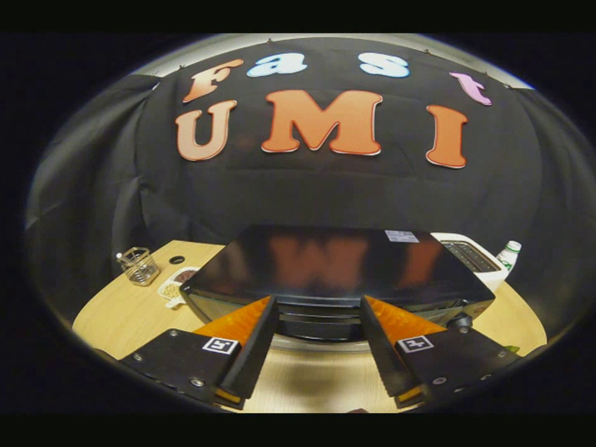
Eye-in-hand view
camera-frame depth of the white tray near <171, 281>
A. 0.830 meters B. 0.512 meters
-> B. 0.512 meters
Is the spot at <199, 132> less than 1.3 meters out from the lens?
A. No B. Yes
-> B. Yes
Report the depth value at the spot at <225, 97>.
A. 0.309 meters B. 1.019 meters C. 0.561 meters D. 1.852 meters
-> C. 0.561 meters
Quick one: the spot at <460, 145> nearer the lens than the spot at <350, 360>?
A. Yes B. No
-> B. No
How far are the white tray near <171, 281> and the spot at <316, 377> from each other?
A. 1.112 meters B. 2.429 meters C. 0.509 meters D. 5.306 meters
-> C. 0.509 meters
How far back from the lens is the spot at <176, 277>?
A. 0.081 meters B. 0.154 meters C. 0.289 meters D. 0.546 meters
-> D. 0.546 meters
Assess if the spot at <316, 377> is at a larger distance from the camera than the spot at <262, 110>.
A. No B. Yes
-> A. No
